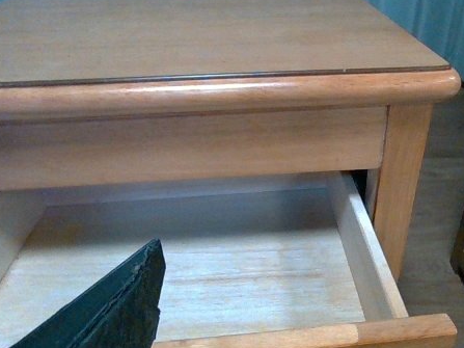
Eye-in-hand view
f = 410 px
Q: With 0.09 metres more along my pointing direction, would I still be short of the close drawer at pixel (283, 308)? Answer yes or no.
A: Yes
Q: Horizontally speaking, is the close drawer right of the tool tip? Answer yes or no.
A: No
Q: On the wrist camera, does the arm need to shift up or down to be pointed dead at the close drawer? Reply in plain English.
A: Aiming the end effector at the close drawer requires, in the camera image, a move down.
